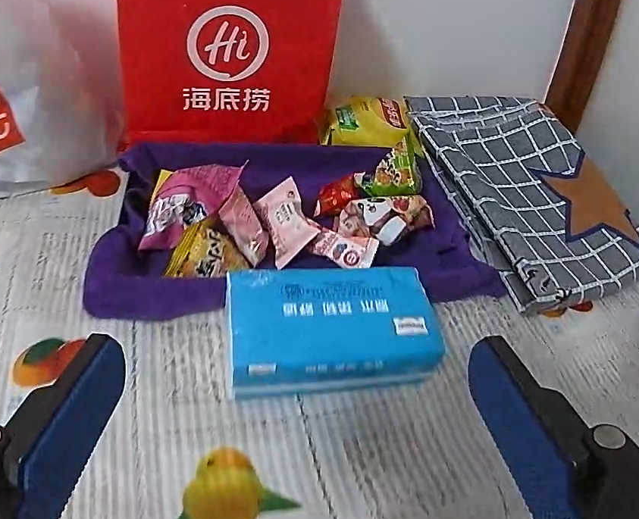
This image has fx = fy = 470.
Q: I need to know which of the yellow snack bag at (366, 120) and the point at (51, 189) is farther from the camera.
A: yellow snack bag at (366, 120)
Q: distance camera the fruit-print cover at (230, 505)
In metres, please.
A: 0.276
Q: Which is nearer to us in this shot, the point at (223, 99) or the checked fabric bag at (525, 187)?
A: point at (223, 99)
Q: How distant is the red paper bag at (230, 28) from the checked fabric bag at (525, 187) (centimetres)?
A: 40.7
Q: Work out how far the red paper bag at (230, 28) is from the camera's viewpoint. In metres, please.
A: 0.418
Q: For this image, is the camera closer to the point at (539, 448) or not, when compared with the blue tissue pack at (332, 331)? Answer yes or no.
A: Yes.
